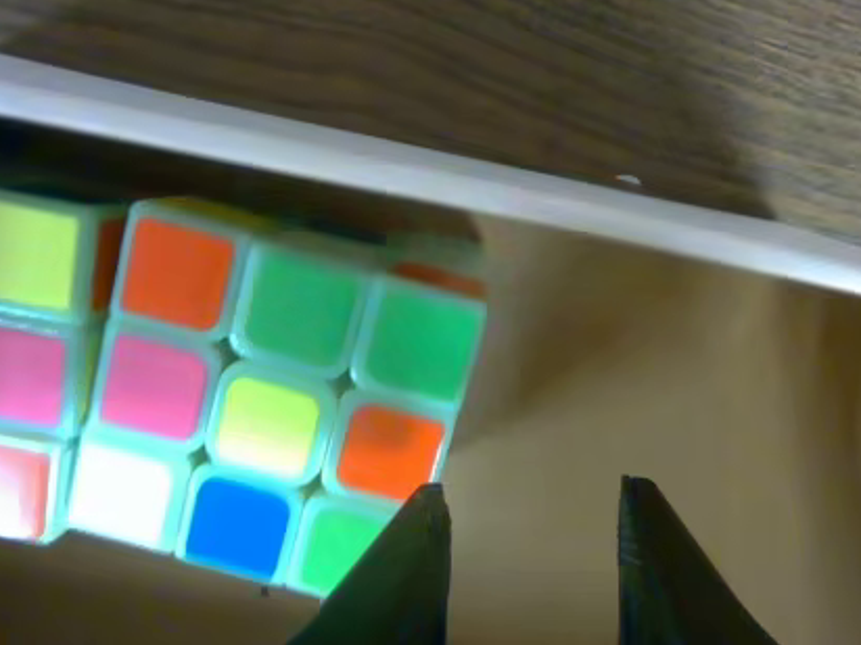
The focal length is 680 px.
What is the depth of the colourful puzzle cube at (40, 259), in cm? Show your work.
Physical size ~ 1.8 cm
Endpoints: (34, 316), (48, 198)
Apparent size = sqrt((48 - 34)**2 + (316 - 198)**2) = 119 px
Distance from the camera = focal length * physical size / apparent size = 680 * 1.8 / 119 = 10.3 cm
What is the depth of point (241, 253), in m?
0.101
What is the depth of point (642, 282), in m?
0.163
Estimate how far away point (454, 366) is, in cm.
10.5
